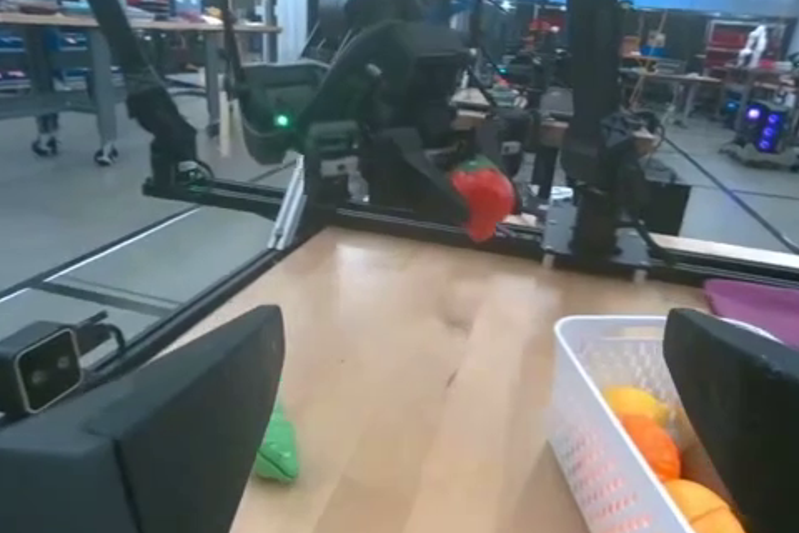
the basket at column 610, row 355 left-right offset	right 121 millimeters
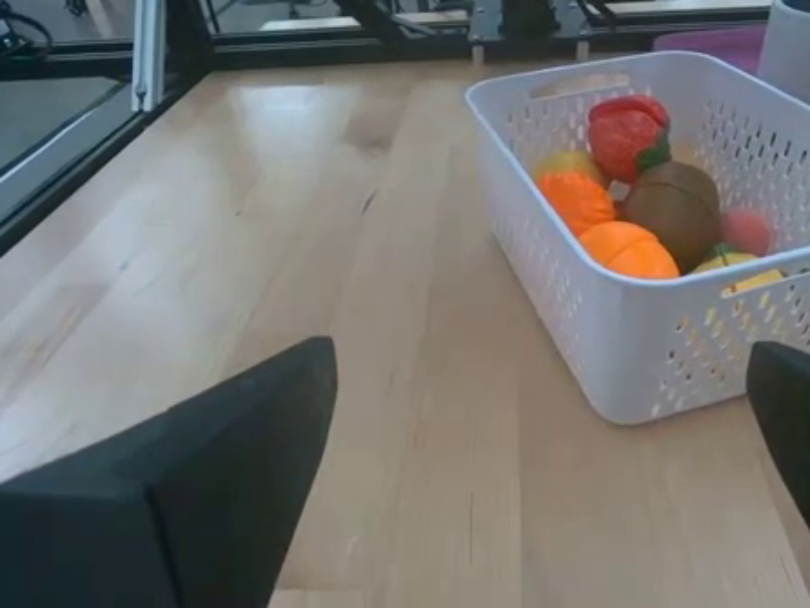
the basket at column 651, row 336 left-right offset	right 45 millimeters
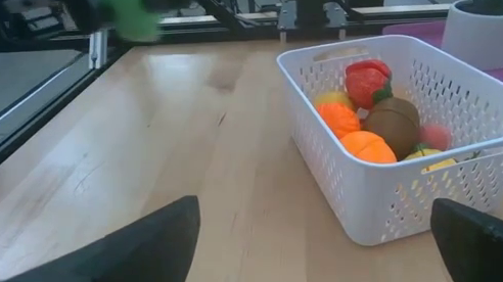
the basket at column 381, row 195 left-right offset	right 49 millimeters
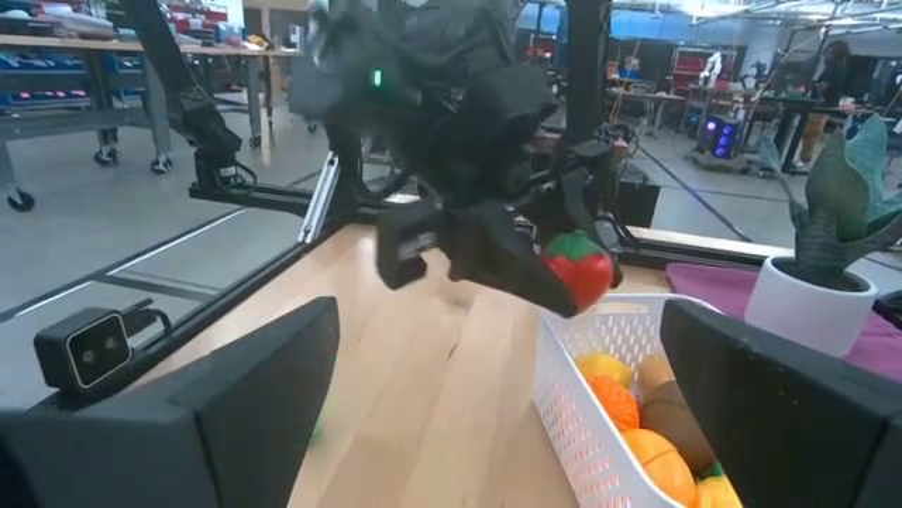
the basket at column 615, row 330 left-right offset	right 123 millimeters
